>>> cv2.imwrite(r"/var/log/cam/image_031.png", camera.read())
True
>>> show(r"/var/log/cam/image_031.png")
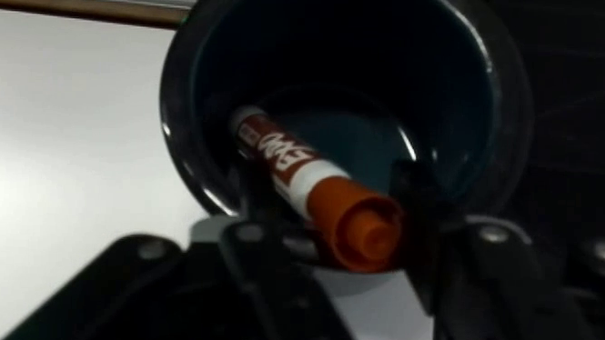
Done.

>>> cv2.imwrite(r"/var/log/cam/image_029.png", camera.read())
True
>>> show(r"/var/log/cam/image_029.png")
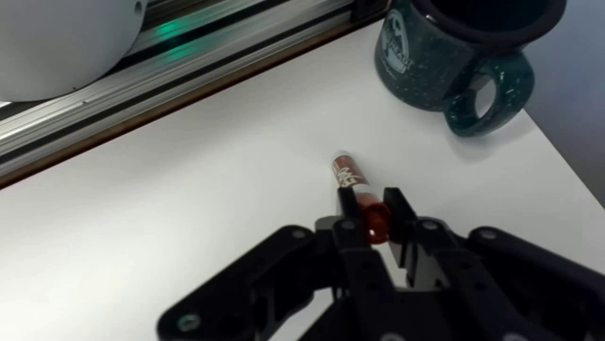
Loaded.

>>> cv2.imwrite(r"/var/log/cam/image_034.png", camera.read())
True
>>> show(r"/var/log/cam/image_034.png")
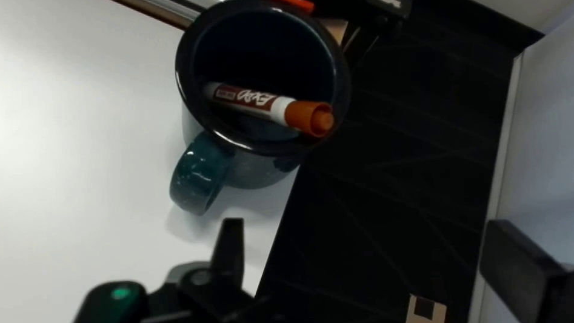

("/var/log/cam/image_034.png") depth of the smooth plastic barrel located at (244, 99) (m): 0.284
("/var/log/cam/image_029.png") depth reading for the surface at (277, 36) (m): 0.273
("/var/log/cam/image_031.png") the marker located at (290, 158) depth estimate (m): 0.193
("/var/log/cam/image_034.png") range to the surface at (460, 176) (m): 1.277
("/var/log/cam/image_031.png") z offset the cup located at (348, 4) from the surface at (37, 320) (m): 0.127
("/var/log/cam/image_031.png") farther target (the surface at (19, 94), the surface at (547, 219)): surface at (547, 219)
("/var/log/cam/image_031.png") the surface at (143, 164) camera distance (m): 0.277
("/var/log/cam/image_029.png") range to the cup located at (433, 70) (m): 0.235
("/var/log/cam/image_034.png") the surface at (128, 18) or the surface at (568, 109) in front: surface at (128, 18)
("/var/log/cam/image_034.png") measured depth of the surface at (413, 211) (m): 1.207
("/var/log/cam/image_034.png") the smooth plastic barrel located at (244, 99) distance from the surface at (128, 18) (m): 0.140
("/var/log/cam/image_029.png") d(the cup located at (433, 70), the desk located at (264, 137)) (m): 0.130
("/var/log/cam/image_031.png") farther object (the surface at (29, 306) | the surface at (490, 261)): surface at (29, 306)
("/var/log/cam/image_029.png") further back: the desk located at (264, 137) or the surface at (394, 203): desk located at (264, 137)
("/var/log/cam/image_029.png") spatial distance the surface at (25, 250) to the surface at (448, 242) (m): 0.267
